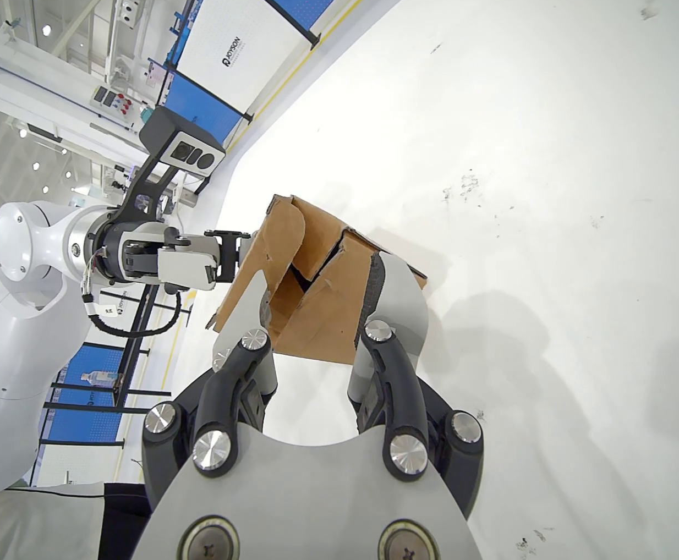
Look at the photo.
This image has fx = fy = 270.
**Is the spot at (538, 501) in front of the spot at (421, 40), as seen from the camera?
1) Yes
2) No**
1

**Depth to the spot at (389, 301), please.
1) 2 in
2) 4 in**
2

**Quick one: depth of the spot at (297, 369)?
1) 10 in
2) 5 in
3) 2 in
4) 1 in**
1

**The spot at (96, 29) — depth?
1) 108 in
2) 65 in**
1

**What's the distance to the spot at (80, 108) from the camera position?
1) 517 in
2) 303 in
3) 104 in
4) 178 in**
3

**Can you estimate how far the spot at (542, 283) is from the spot at (389, 301)?
1) 4 in
2) 6 in**
1

